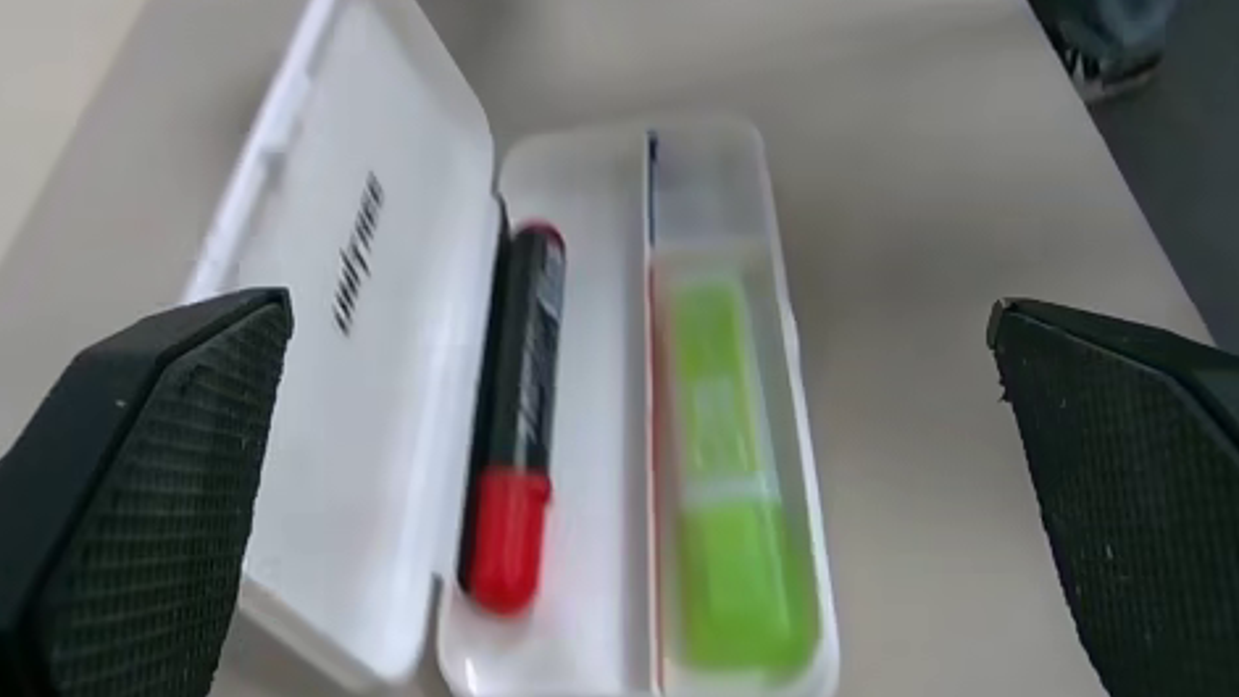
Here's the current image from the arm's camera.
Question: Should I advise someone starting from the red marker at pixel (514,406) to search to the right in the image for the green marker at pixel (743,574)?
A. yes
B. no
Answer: A.

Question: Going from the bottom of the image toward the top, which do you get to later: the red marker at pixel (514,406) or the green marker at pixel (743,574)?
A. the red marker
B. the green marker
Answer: A.

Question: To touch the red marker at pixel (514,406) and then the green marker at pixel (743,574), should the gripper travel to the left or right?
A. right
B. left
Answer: A.

